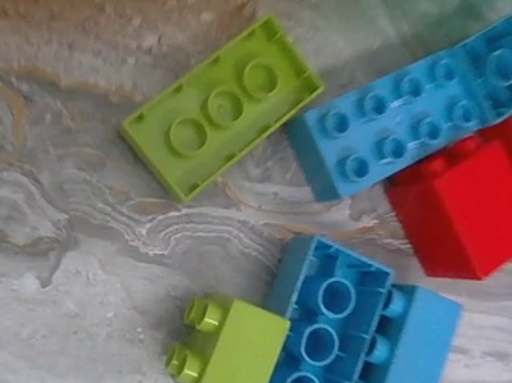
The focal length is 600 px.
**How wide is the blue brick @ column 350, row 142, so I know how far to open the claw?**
3.0 cm

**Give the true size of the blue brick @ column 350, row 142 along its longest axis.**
About 7.0 cm, I think.

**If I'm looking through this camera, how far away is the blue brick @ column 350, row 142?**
20.1 cm.

